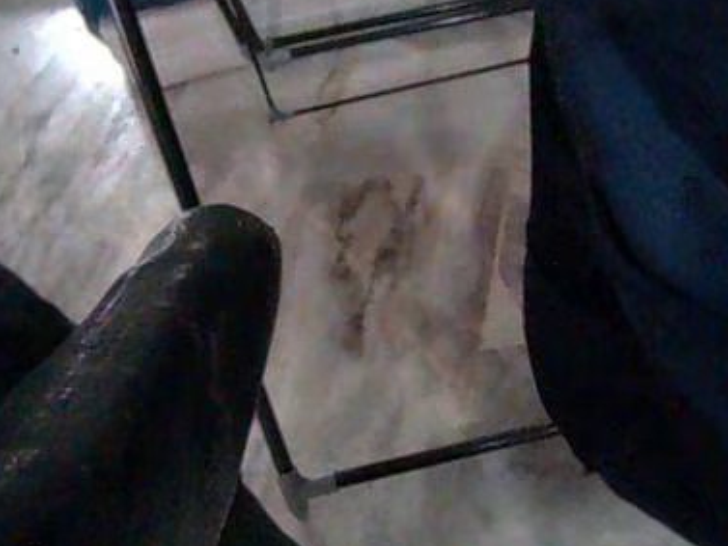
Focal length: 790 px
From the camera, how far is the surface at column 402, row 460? 83 centimeters.
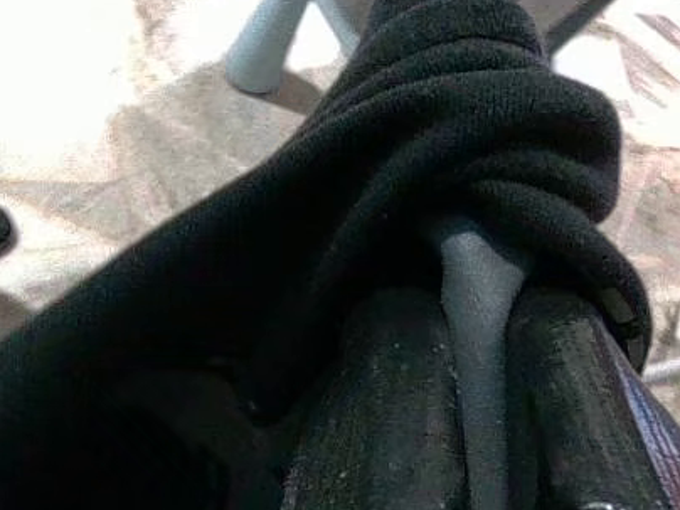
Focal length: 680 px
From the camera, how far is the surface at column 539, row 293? 8 centimeters.
